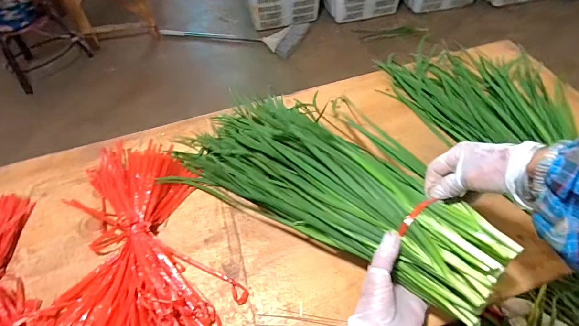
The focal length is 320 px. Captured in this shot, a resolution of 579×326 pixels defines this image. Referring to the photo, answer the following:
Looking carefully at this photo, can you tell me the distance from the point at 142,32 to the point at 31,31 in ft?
1.693

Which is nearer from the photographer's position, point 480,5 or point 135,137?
point 135,137

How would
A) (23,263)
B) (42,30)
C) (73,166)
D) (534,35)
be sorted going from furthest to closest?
1. (534,35)
2. (42,30)
3. (73,166)
4. (23,263)

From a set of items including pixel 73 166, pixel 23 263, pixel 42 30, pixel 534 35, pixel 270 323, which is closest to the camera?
pixel 270 323

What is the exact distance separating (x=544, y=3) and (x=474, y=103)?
1.747 meters

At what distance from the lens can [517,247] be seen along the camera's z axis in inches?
12.70

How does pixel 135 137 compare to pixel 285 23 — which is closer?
pixel 135 137

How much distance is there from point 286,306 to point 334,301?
0.060 meters

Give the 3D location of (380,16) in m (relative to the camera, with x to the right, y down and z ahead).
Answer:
(0.499, -0.810, 1.769)

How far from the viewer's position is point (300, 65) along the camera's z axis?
1628 millimetres

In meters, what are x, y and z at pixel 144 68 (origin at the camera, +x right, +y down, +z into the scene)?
(-0.875, -0.569, 1.934)

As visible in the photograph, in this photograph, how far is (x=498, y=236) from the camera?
331 millimetres

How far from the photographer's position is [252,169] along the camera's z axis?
1.523ft

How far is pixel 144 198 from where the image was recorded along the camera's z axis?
466 mm

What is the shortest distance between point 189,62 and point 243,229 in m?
1.525

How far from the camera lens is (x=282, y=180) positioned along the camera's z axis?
432mm

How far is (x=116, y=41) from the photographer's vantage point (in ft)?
5.958

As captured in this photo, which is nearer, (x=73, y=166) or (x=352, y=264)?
(x=352, y=264)

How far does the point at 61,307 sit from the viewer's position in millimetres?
395

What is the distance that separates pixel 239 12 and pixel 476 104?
1.721 meters

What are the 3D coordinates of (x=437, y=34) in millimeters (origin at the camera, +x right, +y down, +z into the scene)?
(816, -710, 1769)

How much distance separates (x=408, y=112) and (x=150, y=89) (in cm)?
180.4

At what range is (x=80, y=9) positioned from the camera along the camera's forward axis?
1.661m
